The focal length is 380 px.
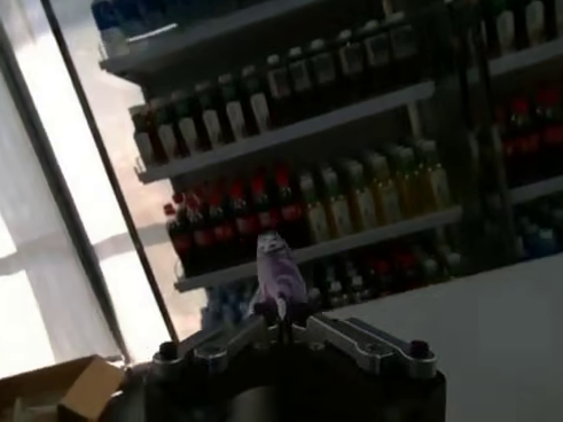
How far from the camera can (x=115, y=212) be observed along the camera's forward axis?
1.78 m

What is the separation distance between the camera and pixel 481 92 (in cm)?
93.6

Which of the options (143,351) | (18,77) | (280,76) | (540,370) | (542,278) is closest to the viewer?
(540,370)

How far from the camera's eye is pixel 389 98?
41.33 inches

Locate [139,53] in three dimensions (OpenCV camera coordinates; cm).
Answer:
(-41.8, -46.1, 108.0)

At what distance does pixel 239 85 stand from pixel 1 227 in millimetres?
1524

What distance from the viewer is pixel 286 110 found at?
3.624 feet

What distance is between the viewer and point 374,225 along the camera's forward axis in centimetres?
114.7

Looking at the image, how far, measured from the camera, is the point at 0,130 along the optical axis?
167.7 cm

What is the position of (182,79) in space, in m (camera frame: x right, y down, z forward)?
(-0.365, -0.482, 1.370)

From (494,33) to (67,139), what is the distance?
1.72 meters

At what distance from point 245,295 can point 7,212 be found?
1.35 meters

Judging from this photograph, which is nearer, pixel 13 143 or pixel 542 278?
pixel 542 278

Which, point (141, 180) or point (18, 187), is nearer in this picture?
point (141, 180)

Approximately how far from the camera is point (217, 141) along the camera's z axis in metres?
1.11

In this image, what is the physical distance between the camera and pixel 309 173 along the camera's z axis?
119.5cm

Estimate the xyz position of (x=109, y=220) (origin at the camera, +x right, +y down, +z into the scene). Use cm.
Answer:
(-84.3, 4.8, 179.4)

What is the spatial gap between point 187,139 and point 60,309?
4.629 feet

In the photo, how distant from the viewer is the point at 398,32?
1.05 meters

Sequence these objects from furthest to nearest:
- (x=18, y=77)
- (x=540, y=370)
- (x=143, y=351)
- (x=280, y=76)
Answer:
(x=143, y=351)
(x=18, y=77)
(x=280, y=76)
(x=540, y=370)

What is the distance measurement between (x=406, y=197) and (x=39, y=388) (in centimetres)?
212.5

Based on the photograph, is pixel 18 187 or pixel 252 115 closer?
pixel 252 115

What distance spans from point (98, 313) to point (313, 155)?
1.42m
